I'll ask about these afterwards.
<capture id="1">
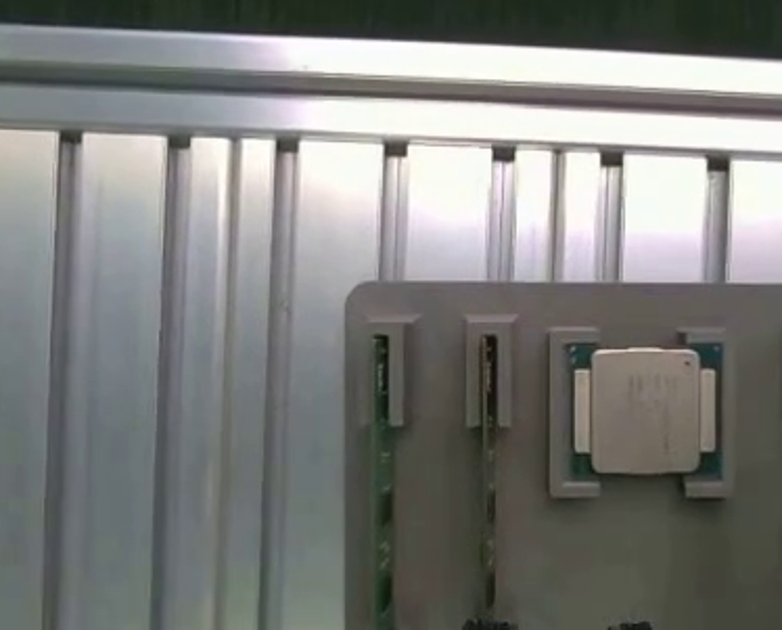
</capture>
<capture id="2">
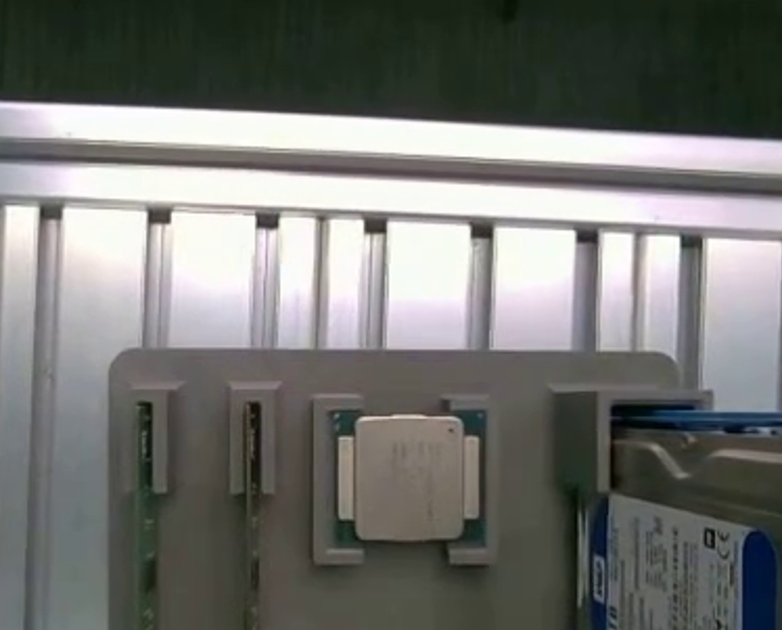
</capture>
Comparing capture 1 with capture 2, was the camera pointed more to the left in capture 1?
Yes.
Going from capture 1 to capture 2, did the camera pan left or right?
Right.
